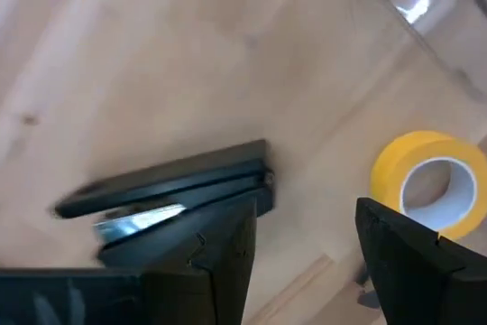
Is the black stapler at column 170, row 195's center x pixel coordinate greater than the yellow tape at column 433, row 183's?
=> No
If the camera photo were rotated 360 degrees, which side of the yellow tape at column 433, row 183 would the black stapler at column 170, row 195 appear on: right or left?
=> Left
